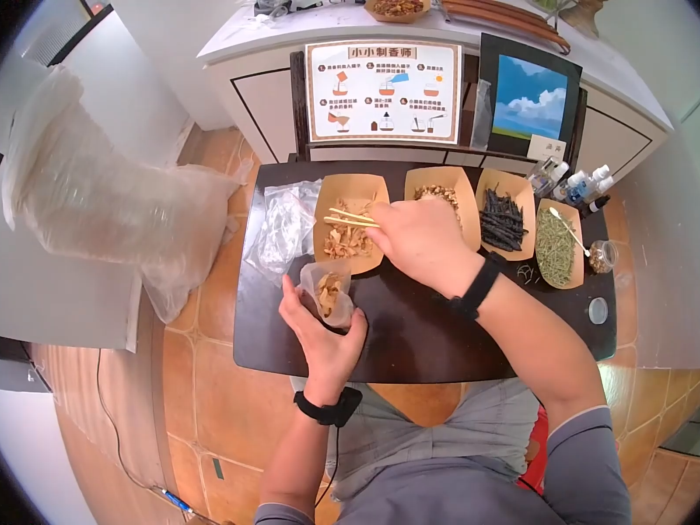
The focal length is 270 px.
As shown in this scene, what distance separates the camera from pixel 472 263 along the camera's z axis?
0.841 ft

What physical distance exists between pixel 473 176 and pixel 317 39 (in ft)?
1.278

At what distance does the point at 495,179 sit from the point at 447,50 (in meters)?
0.266

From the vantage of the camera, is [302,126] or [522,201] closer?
[522,201]

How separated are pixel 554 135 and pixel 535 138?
5.1 cm

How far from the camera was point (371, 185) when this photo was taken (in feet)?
1.459

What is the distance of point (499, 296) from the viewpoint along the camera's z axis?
241 mm

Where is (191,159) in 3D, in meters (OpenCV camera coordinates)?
(-0.888, -0.564, 1.227)

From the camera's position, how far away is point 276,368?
40.7 centimetres

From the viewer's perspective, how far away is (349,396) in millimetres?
386

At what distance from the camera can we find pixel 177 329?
41.66 inches

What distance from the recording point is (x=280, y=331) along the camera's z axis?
42.9 centimetres

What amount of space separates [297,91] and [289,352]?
474 millimetres

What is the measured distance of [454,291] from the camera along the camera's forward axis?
26.2 cm

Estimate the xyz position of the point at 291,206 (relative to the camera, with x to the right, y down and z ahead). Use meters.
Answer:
(-0.101, -0.094, 0.446)

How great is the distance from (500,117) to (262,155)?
0.701 metres

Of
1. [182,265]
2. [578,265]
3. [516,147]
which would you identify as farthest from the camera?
[182,265]

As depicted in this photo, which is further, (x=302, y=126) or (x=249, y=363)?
(x=302, y=126)

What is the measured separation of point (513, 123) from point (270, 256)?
1.704 ft

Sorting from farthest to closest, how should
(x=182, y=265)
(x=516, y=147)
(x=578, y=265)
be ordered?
(x=182, y=265), (x=516, y=147), (x=578, y=265)

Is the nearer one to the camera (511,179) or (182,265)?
(511,179)

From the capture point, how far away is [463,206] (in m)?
0.426

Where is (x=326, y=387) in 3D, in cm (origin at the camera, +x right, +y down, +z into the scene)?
(-3.3, 17.2, 34.3)
